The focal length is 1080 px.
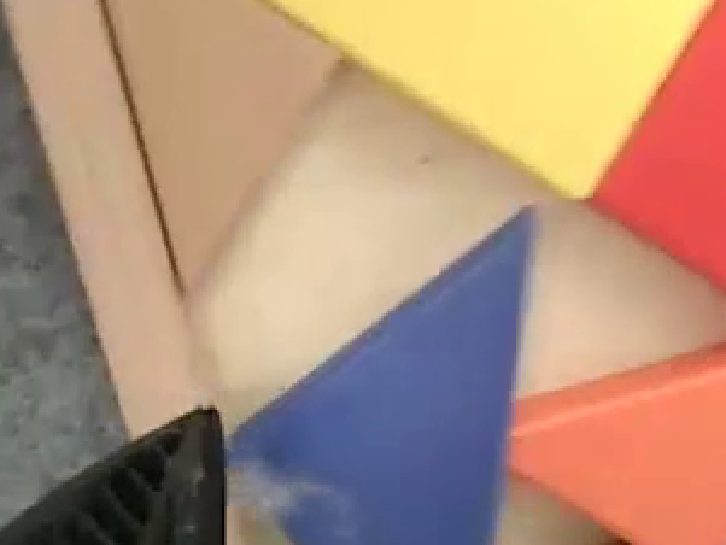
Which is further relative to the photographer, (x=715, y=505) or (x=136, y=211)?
(x=715, y=505)

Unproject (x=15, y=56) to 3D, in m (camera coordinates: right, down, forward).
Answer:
(-0.041, -0.026, 0.128)

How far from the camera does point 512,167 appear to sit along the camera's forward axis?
0.463 feet

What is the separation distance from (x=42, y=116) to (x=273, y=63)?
2.7 centimetres

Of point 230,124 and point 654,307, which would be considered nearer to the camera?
point 230,124

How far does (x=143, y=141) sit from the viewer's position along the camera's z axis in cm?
12.4

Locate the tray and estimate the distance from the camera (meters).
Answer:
(32, 59), 0.119 meters

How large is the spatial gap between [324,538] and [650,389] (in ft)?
0.155

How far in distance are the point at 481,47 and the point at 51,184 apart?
0.179 feet

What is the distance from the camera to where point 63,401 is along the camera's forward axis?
0.137 m

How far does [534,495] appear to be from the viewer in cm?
15.0

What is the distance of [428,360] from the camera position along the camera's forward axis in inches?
5.04

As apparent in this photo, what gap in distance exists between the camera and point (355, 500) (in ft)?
0.434

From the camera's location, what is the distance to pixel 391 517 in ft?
0.434

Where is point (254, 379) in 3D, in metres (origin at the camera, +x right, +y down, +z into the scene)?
(-0.014, 0.014, 0.139)

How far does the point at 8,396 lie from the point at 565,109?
0.255ft

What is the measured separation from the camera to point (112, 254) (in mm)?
126
